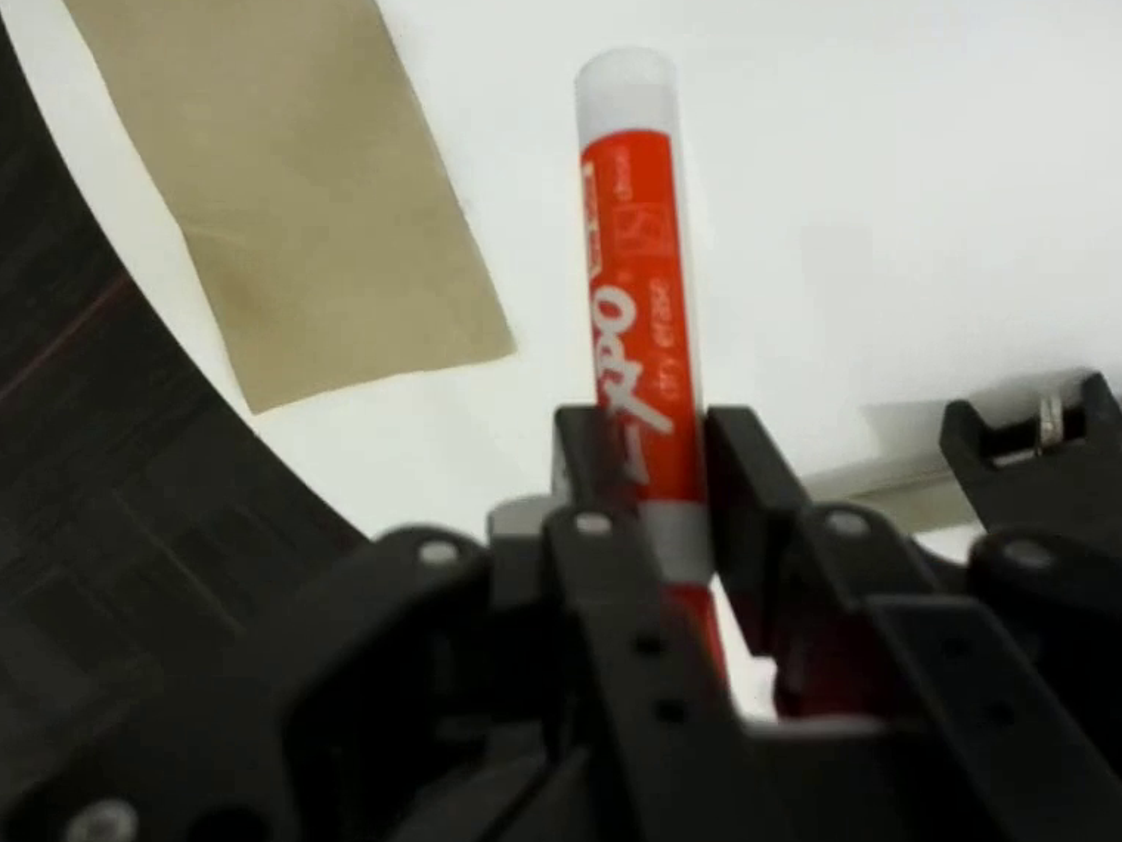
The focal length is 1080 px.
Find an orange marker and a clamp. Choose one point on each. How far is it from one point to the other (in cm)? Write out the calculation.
Orange marker: pixel (641, 282), depth ≈ 16.8 cm
Clamp: pixel (1066, 473), depth ≈ 27.6 cm
Offset across the image ≈ 13.3 cm
Depth offset = 27.6 − 16.8 = 10.8 cm
Straight-line distance = √(offset across the image² + depth offset²) = √(13.3² + 10.8²) = 17.1 cm
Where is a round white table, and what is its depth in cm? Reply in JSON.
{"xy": [818, 164], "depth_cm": 28.3}
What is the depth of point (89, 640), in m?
1.739
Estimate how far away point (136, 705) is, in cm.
178.7
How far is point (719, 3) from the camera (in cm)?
27.2
